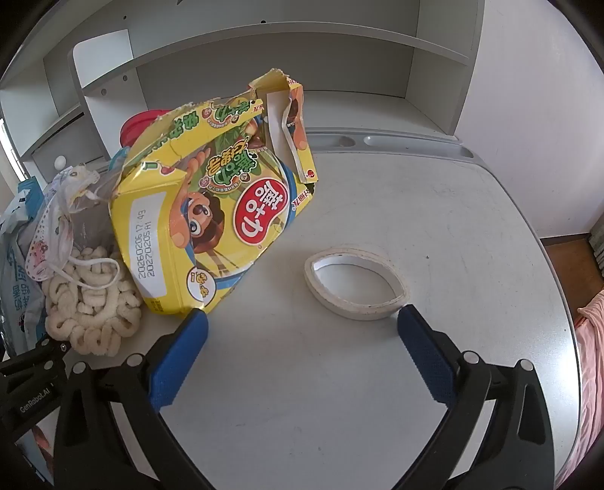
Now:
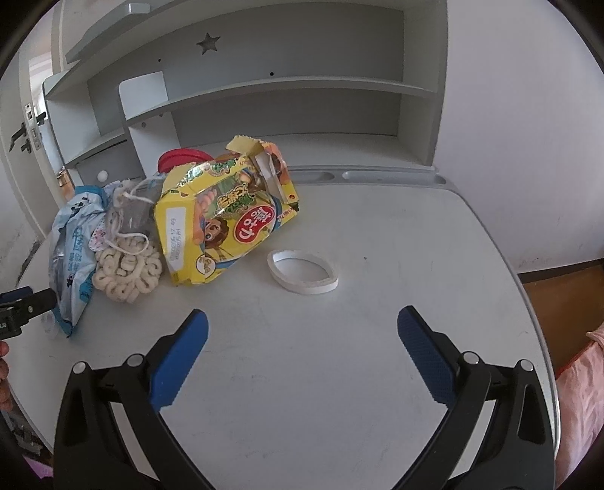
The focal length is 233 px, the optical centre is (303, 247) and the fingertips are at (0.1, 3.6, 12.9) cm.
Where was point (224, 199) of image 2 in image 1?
[215, 161]
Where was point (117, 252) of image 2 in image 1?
[74, 283]
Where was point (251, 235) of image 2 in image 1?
[258, 230]
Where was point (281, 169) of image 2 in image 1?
[295, 122]
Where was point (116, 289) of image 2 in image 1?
[85, 337]
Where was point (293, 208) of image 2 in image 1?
[309, 189]
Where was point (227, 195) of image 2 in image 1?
[222, 154]
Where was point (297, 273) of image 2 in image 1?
[348, 290]
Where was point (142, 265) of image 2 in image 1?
[115, 297]
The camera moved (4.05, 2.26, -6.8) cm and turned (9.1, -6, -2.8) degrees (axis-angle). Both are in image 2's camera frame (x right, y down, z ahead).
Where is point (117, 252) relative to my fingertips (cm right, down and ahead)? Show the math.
In image 1: (74, 283)
Lens distortion: too large to triangulate
Estimated depth ≈ 15.7 cm
Right of the camera ≈ -16.4 cm
Down from the camera ≈ 0.4 cm
From the fingertips = (right, down, depth) - fingertips = (-16.4, 0.4, 15.7) - (0.1, 3.6, 12.9) = (-16.5, -3.2, 2.8) cm
Would closing now pinch that exact spot? no
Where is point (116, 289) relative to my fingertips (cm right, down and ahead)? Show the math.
In image 1: (85, 337)
Lens distortion: too large to triangulate
Estimated depth ≈ 14.9 cm
Right of the camera ≈ -16.1 cm
Down from the camera ≈ 3.6 cm
From the fingertips = (right, down, depth) - fingertips = (-16.1, 3.6, 14.9) - (0.1, 3.6, 12.9) = (-16.2, 0.0, 2.0) cm
Would closing now pinch that exact spot? no
